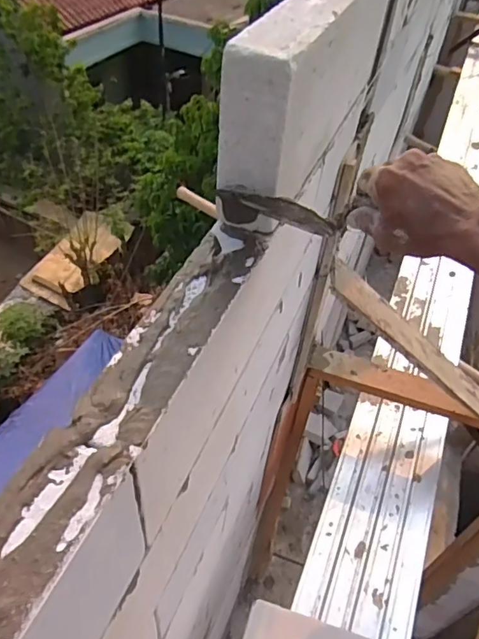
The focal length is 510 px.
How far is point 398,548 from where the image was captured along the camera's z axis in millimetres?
1413

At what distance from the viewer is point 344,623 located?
4.133 ft

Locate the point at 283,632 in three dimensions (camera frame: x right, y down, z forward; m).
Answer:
(0.106, 0.757, 1.162)

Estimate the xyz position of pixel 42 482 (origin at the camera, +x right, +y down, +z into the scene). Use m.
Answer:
(-0.150, 0.125, 0.380)

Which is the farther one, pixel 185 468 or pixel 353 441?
pixel 353 441

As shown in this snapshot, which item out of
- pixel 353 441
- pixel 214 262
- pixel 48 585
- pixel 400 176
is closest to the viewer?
pixel 48 585

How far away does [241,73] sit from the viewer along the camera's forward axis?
525 millimetres

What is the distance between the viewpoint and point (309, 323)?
1343mm

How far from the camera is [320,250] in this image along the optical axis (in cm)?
117.9

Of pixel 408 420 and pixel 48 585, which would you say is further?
pixel 408 420

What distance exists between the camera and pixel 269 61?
0.511 meters

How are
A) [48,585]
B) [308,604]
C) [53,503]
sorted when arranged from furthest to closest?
1. [308,604]
2. [53,503]
3. [48,585]

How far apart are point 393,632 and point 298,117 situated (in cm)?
128.4

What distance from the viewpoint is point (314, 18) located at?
1.993ft

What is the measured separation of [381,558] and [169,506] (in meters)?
1.061

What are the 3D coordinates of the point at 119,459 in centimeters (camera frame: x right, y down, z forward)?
(-9.6, 11.2, 39.8)

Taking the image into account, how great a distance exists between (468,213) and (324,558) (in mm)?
1237

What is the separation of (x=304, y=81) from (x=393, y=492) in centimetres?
133.4

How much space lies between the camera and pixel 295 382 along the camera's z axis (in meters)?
1.528

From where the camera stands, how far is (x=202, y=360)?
0.491 m

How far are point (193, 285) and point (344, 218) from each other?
175mm

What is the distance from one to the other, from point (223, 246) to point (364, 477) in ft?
3.960

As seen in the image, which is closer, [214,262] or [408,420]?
[214,262]
